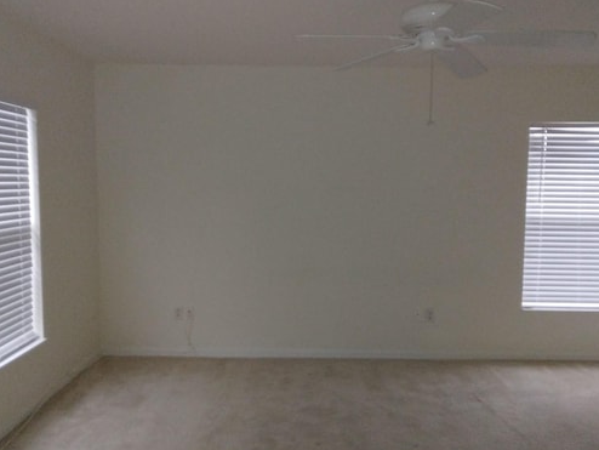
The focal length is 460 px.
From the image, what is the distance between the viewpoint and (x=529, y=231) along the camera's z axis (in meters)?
3.92

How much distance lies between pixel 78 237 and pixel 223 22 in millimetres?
1982

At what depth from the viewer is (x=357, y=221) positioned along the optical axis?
3907 millimetres

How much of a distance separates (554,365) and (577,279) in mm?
761

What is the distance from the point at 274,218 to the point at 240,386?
1.36 m

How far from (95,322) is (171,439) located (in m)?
1.62

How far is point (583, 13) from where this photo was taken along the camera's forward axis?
2536mm

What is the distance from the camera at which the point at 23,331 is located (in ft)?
9.73

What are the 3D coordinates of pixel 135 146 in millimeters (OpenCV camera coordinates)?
(-1371, -657, 3879)

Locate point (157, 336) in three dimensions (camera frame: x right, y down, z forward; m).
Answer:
(-1.23, 0.96, 4.00)

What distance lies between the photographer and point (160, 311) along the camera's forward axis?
3981mm

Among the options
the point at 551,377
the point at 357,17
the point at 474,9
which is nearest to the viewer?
the point at 474,9

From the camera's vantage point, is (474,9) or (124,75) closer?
(474,9)

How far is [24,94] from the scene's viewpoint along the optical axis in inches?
113

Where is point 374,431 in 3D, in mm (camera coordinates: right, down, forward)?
(452, 1248, 2789)

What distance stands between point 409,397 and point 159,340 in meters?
2.13

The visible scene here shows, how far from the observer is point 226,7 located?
8.23 ft

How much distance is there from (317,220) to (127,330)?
6.20 feet

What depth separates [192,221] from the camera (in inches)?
154

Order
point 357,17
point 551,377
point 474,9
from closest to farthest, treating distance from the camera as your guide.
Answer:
point 474,9 → point 357,17 → point 551,377

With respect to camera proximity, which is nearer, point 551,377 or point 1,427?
point 1,427

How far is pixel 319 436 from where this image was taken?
2.73 meters
